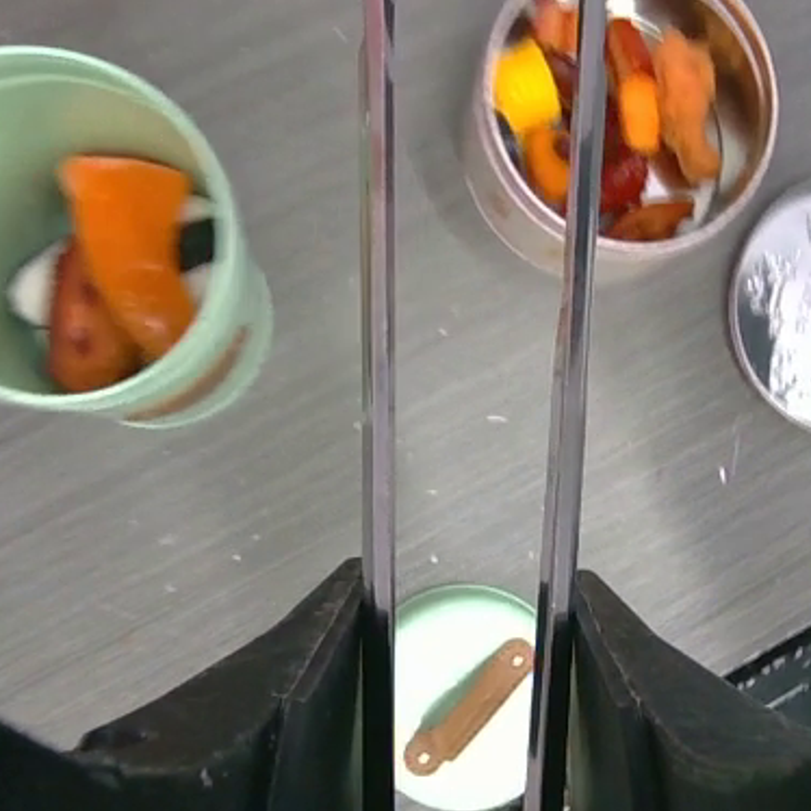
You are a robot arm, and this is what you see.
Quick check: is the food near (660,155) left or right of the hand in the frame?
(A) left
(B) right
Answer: (B)
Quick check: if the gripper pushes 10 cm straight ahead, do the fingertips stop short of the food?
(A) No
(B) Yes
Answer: (B)
